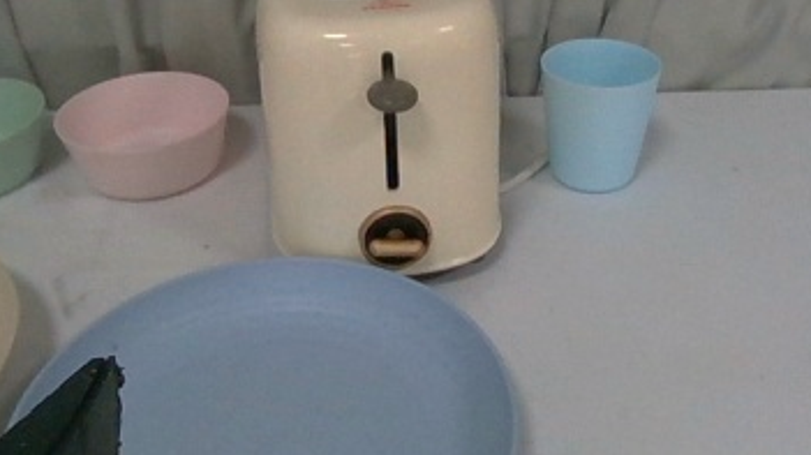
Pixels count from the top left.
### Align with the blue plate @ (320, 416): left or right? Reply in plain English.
Relative to the end effector, the blue plate @ (320, 416) falls on the left.

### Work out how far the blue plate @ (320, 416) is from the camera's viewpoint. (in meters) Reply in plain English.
The blue plate @ (320, 416) has a depth from the camera of 0.440 meters.

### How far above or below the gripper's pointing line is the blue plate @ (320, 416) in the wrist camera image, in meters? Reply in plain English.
In the gripper's frame, the blue plate @ (320, 416) sits relative to its pointing line, up or down, at 0.258 meters down.

